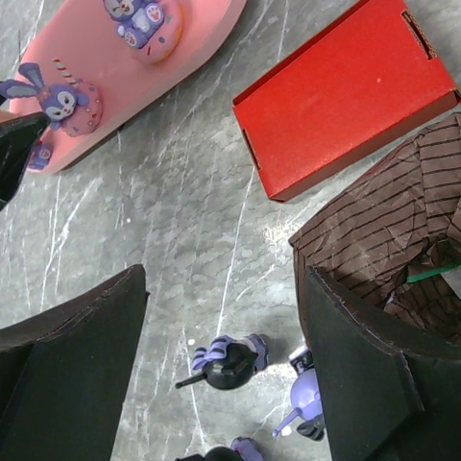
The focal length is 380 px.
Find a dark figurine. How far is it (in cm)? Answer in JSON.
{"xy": [230, 362], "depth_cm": 24.6}
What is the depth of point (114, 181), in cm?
40.9
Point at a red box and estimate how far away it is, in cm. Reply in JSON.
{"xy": [367, 81], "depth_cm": 22.6}
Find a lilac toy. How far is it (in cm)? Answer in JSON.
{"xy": [138, 18], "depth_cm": 30.7}
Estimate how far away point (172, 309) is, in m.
0.349
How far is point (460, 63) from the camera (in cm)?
22.0
